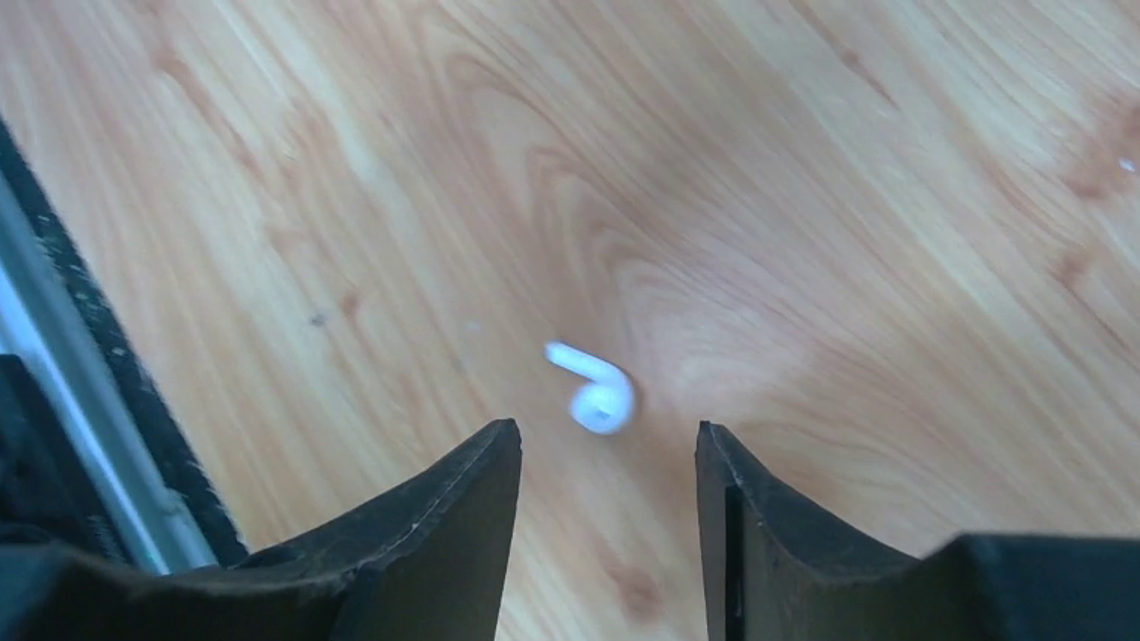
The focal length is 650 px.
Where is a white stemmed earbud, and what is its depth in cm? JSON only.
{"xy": [602, 406], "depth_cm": 18.9}
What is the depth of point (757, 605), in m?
0.074
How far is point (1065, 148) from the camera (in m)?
0.156
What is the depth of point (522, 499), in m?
0.198
